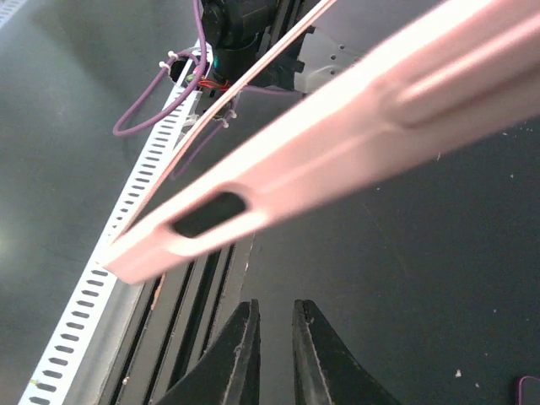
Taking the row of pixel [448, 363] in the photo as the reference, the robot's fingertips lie above it.
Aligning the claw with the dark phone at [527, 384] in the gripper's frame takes 237 millimeters right and 212 millimeters down.
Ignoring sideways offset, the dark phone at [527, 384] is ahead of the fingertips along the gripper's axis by 133 millimeters.
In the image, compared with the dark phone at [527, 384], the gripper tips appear higher.
